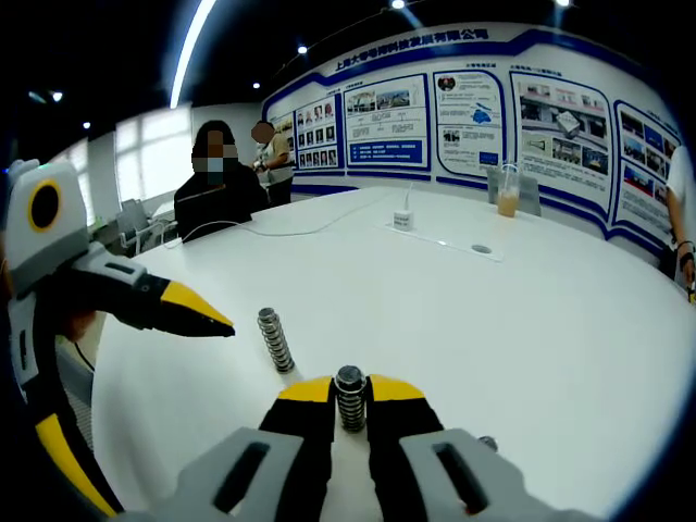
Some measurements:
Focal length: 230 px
- Check whether the distance from the camera to the spot at (310, 164) is below 200 centimeters.
A: Yes
B: No
- B
- Could you estimate how far the spot at (507, 405) is from the camera?
A: 11.7 centimeters
B: 23.3 centimeters
- A
- Say which is nearer to the lens: the spot at (383, 240) or the spot at (280, 387).
A: the spot at (383, 240)
B: the spot at (280, 387)
- B
- Is the spot at (439, 171) more in the foreground than the spot at (505, 435)?
A: No
B: Yes
- A
- depth from camera for the spot at (256, 384)
A: 15.2 centimeters
B: 27.2 centimeters
- A
